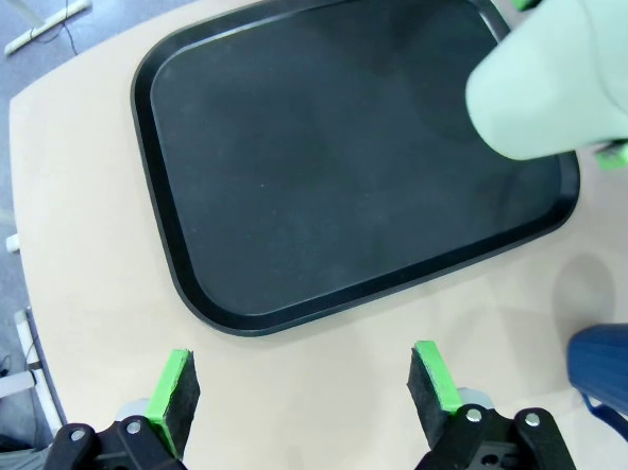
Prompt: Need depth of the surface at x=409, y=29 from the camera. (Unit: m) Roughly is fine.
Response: It's about 0.30 m away.

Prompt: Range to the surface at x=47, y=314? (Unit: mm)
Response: 275 mm from the camera.

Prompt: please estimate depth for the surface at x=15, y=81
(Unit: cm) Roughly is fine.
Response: Close to 124 cm.

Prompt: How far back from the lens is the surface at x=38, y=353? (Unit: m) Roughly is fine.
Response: 1.01 m.

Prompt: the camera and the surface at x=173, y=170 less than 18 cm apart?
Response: No.

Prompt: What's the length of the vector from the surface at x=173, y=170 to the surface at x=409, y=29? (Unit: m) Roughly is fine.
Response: I get 0.24 m.

